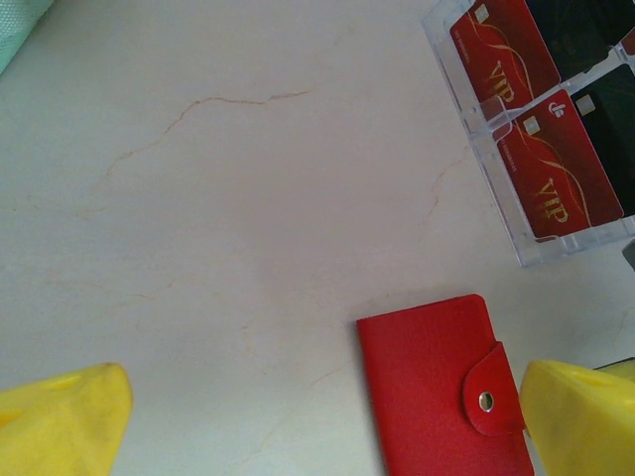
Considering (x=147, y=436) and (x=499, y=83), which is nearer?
(x=147, y=436)

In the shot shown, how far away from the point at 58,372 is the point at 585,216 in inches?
11.61

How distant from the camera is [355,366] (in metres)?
0.21

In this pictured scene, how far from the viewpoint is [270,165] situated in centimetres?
22.4

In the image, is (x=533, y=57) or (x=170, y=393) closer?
(x=170, y=393)

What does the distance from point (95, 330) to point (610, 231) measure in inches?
11.19

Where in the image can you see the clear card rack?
[513, 212]

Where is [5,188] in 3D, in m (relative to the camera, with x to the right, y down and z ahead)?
(-0.146, -0.023, 0.180)

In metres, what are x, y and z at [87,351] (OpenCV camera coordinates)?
(-0.103, 0.051, 0.173)

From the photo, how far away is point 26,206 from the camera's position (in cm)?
18.1

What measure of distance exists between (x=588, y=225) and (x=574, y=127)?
0.06 meters

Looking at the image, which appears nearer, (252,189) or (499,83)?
(252,189)

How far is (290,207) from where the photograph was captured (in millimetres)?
220

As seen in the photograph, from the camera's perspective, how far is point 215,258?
20.0cm

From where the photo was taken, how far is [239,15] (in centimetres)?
24.5

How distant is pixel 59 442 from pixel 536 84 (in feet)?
0.96

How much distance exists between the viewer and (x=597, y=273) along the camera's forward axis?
10.96 inches

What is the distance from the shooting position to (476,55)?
0.28m
